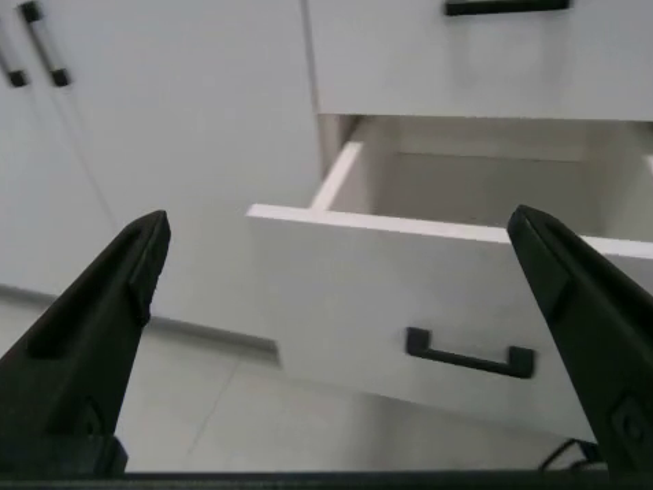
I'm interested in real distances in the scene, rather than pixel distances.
**Question:** How much distance lies between pixel x=508, y=73 and pixel x=121, y=149, point to point? No need to be exact.
**Answer:** Approximately 51 cm.

**Question:** Estimate the distance from the camera to pixel x=329, y=377. No need to be exact.
**Answer:** 45 cm, roughly.

**Question:** How far away from the viewer does pixel x=508, y=73 sit? No need to be exact.
**Answer:** The camera is 43 cm from pixel x=508, y=73.

**Question:** Distance from pixel x=329, y=377 to pixel x=173, y=424? No need to be exact.
**Answer:** Approximately 49 cm.

**Question:** Give me the direct distance from pixel x=204, y=289 to pixel x=192, y=277. No need to be exact.
**Answer:** Straight line: 3 cm.

**Question:** When you look at this picture and think about how far things are from the camera, which would you say is nearer, pixel x=121, y=149 or pixel x=173, y=424?
**Answer:** Pixel x=121, y=149 is nearer the lens.

